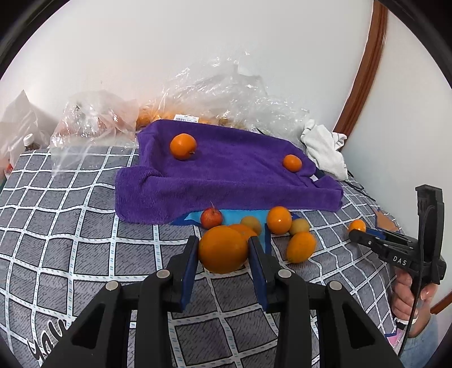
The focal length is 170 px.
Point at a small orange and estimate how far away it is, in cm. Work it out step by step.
Position in the image: (182, 146)
Edge pixels: (173, 156), (192, 136)
Size in the image = sqrt((192 - 173)^2 + (156 - 136)^2) = 28 px
Physical size: about 4.2 cm
Distance = focal length * physical size / size in the image = 170 * 4.2 / 28 = 25.5 cm
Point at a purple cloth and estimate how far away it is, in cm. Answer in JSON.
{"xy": [236, 169], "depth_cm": 29.2}
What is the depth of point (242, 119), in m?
0.421
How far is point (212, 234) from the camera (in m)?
0.107
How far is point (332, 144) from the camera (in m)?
0.400
